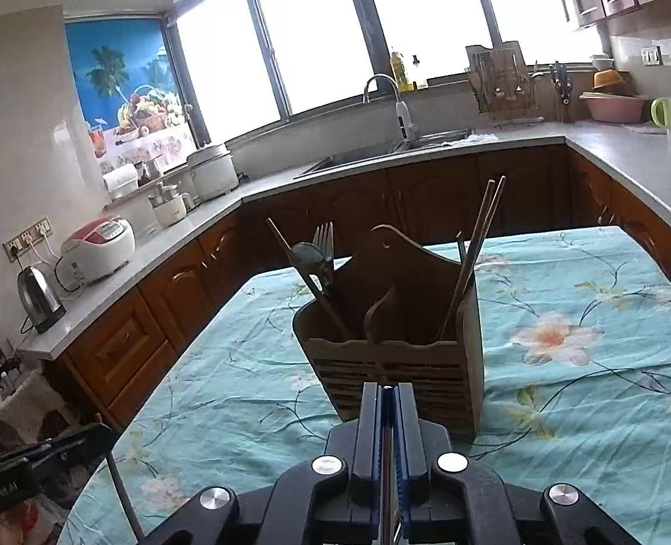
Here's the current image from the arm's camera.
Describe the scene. This is a kitchen with wooden cabinets, a pale countertop and a row of bright windows above the sink. In front is a table with a light blue floral cloth, holding a brown utensil holder. A black gripper reaches in from the bottom of the picture, and small appliances line the counter on the left.
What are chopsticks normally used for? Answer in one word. Eating
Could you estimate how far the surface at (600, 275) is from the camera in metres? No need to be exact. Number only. 0.39
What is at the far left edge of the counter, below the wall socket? It is a metallic electric kettle with a black handle.
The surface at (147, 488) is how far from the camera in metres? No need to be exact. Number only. 0.31
